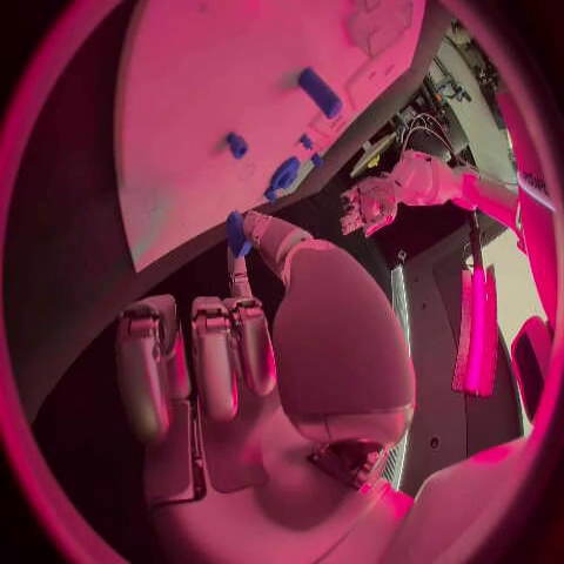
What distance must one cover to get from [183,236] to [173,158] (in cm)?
11.6

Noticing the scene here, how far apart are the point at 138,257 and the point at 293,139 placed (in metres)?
0.228

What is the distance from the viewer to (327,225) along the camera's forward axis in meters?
1.292

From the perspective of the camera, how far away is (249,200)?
25.8 cm

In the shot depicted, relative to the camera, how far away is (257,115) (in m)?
0.107

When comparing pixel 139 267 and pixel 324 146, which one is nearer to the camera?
pixel 139 267

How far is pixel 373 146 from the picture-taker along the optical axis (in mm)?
1148

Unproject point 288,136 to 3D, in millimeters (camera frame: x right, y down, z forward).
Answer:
(14, -152, 174)

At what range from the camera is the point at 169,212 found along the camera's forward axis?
0.416 ft

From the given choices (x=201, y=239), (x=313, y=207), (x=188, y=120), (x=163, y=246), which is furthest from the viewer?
(x=313, y=207)

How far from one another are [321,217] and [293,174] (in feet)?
3.631

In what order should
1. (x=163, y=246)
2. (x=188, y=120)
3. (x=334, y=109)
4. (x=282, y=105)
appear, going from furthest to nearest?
(x=163, y=246) > (x=282, y=105) > (x=334, y=109) > (x=188, y=120)

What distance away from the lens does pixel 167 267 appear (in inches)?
8.59

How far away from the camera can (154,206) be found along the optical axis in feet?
0.343

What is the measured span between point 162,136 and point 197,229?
0.146m

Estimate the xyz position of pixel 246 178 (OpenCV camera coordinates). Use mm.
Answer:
(-42, -111, 191)

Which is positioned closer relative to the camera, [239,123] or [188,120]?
[188,120]

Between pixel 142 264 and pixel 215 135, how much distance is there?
143 mm

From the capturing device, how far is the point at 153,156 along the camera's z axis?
6.5 centimetres

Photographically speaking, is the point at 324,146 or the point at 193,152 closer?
the point at 193,152

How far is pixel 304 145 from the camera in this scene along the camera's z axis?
20.0cm

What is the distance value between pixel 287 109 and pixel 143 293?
11.24 inches

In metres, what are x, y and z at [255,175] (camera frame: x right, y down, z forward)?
(-0.031, -0.120, 0.203)
